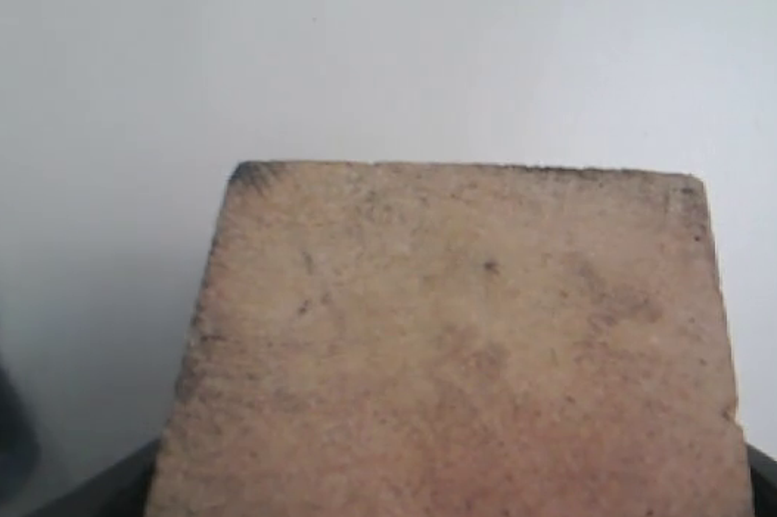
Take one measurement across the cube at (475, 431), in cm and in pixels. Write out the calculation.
Real size ≈ 7.7 cm
Endpoints: (165, 431), (742, 431)
Size in the image = 742 - 165 = 577 px
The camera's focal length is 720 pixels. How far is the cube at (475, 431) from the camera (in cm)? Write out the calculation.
Distance from the camera = focal length × real size / size in the image = 720 × 7.7 / 577 = 9.6 cm
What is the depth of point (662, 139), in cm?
22.0
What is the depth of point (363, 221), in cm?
11.4
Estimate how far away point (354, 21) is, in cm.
21.1
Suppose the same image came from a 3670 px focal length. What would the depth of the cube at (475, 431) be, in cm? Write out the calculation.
Distance from the camera = focal length × real size / size in the image = 3670 × 7.7 / 577 = 49.0 cm
